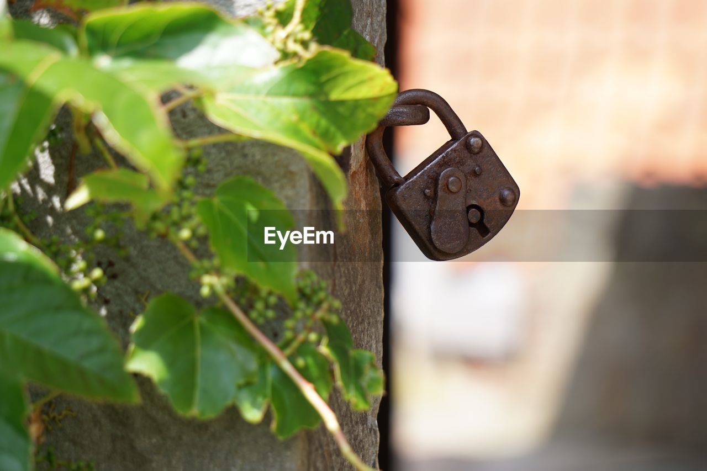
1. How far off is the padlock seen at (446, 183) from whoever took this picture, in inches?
Maybe 26.9 in.
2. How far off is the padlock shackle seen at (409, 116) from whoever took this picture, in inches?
Maybe 26.0 in.
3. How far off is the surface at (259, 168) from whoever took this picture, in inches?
Maybe 22.2 in.
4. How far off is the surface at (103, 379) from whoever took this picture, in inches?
Maybe 17.5 in.
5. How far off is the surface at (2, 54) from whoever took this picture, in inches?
Maybe 16.5 in.
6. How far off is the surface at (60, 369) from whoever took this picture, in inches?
Maybe 17.4 in.
